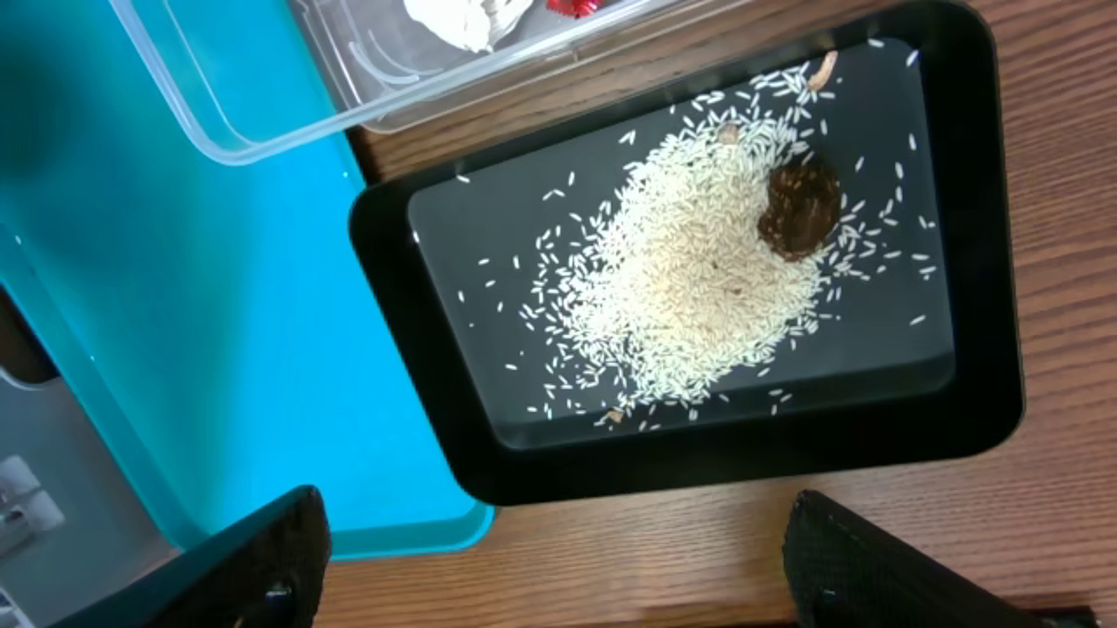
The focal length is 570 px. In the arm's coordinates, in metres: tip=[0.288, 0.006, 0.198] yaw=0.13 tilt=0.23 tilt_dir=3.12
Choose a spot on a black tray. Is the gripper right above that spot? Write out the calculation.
Black tray: pixel (910, 398)
Spot straight below the gripper: (650, 228)
Gap right in the picture ≈ 0.133 m
Gap up in the picture ≈ -0.077 m
Picture right, in the arm's axes = (cos(yaw), sin(yaw)) = (cos(0.13), sin(0.13)) = (0.992, 0.130)
Picture up, in the arm's axes = (-sin(yaw), cos(yaw)) = (-0.130, 0.992)
Move = gap right × picture right + gap up × picture up = 0.133 × (0.992, 0.130) + (-0.077) × (-0.130, 0.992) = (0.142, -0.059) m
Goal = tip + move = (0.288, 0.006) + (0.142, -0.059) = (0.430, -0.053) m
Distance to move = √(0.142² + (-0.059)²) = 0.154 m
Lined up (within 0.02 m)? 0.154 ≥ 0.02, so no
